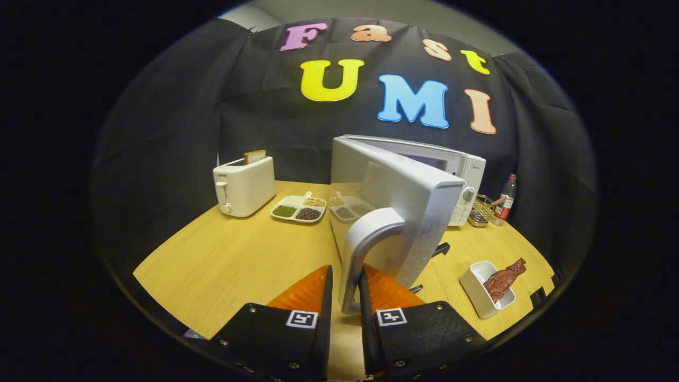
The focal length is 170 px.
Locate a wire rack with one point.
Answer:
(481, 209)

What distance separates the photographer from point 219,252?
303mm

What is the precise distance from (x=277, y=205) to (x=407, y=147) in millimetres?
430

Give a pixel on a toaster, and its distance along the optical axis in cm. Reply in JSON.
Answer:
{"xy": [243, 185], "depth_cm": 42.4}

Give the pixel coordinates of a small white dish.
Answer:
(477, 294)

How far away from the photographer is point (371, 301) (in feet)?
0.277

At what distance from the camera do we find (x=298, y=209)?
52.0 cm

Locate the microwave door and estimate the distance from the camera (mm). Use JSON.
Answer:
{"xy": [408, 212], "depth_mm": 112}

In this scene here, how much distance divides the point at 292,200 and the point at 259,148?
1.506 feet

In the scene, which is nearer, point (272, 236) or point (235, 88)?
point (272, 236)

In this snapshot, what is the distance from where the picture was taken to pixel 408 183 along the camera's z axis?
112 mm

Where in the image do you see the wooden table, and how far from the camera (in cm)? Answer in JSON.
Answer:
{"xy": [228, 265], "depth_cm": 27.4}

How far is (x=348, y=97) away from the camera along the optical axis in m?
0.698

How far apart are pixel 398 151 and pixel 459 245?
0.320 meters

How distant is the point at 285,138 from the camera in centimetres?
77.9

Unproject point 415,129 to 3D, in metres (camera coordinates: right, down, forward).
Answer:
(0.339, -0.372, 0.720)

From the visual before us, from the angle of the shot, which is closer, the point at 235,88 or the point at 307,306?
the point at 307,306

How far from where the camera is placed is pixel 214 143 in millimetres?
715

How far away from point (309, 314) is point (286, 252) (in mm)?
304

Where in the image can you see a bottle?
[510,193]

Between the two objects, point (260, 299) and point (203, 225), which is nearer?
point (260, 299)

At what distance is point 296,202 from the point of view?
0.566 meters

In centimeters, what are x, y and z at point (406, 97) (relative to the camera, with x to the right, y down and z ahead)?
(29.9, -55.3, 66.2)
